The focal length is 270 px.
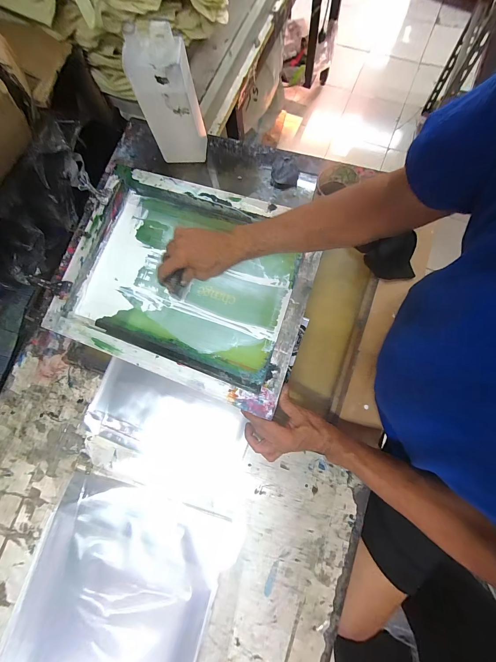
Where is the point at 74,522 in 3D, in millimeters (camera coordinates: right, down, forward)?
(-300, 331, 475)

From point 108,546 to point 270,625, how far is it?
0.968 ft

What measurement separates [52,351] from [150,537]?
393mm

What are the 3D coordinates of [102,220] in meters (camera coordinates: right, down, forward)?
(-0.290, -0.221, 0.546)

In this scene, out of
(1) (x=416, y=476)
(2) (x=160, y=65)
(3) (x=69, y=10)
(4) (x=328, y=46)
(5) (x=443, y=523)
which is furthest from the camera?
(4) (x=328, y=46)

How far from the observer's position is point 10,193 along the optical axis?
0.63m

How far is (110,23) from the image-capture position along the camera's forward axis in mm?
526

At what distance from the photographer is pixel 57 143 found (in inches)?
23.81

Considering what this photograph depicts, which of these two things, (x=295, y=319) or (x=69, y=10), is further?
(x=69, y=10)

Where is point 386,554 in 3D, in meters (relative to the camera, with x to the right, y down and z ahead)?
(0.229, 0.368, 0.451)

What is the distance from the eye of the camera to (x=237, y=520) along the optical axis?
0.47 m

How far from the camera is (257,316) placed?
504 millimetres

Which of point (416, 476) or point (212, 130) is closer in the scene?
point (416, 476)

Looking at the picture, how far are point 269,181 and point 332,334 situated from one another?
349 millimetres

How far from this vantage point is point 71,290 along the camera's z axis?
1.705ft

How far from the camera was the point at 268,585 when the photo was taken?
44.8 centimetres

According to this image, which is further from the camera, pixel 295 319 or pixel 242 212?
pixel 242 212

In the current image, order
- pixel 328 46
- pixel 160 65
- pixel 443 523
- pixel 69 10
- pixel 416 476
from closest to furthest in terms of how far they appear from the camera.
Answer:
1. pixel 443 523
2. pixel 416 476
3. pixel 160 65
4. pixel 69 10
5. pixel 328 46

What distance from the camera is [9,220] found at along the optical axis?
0.63 m

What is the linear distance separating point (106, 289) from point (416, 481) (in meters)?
0.61

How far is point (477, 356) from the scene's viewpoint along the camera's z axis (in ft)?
0.65

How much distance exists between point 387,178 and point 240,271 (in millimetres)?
276

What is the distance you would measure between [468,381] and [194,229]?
387mm
